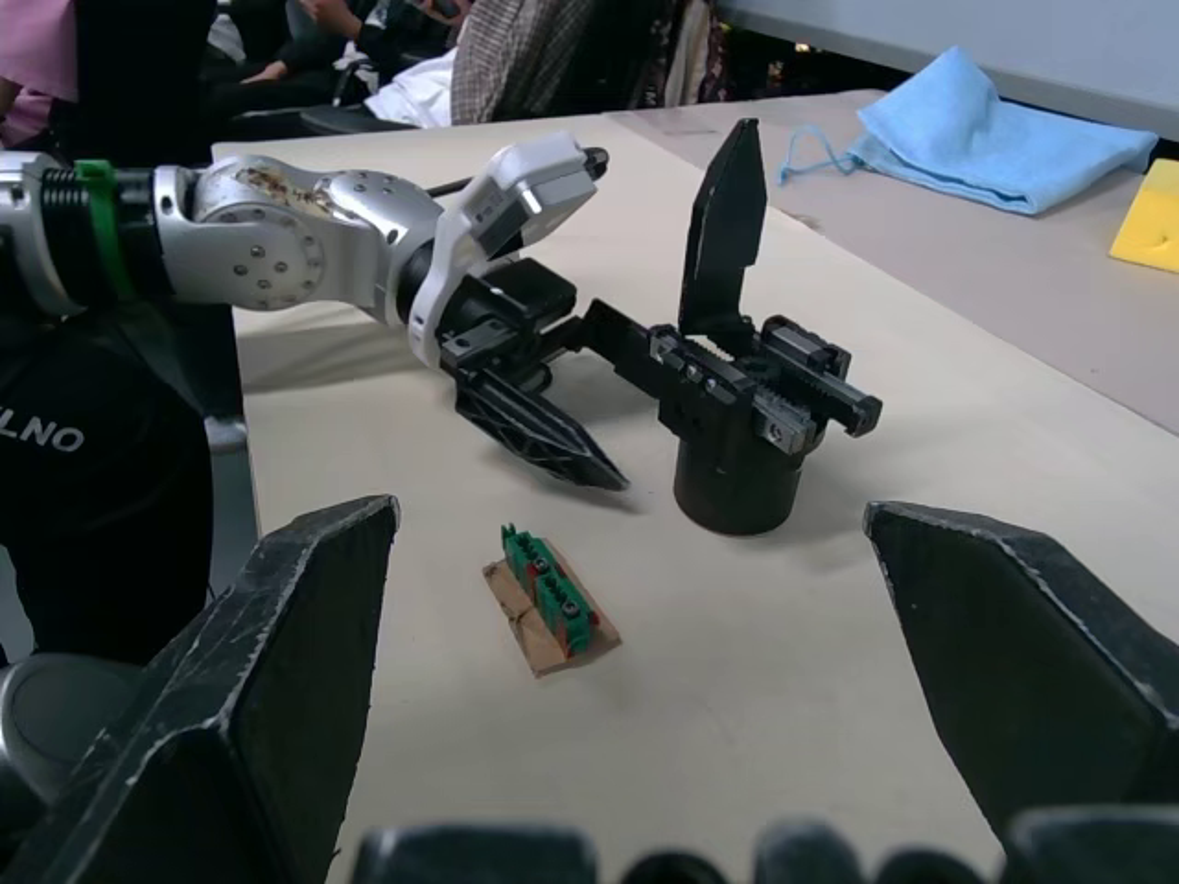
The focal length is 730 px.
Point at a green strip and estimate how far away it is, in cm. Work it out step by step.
Location: (96, 174)
Edges: (92, 161), (127, 300)
Span in the image = √((127 − 92)² + (300 − 161)²) = 143 px
Actual span ≈ 5.4 cm
Distance = focal length × actual span / span in the image = 730 × 5.4 / 143 = 27.6 cm
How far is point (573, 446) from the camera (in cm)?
26.4
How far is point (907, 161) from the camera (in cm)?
61.5
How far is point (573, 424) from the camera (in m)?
0.268
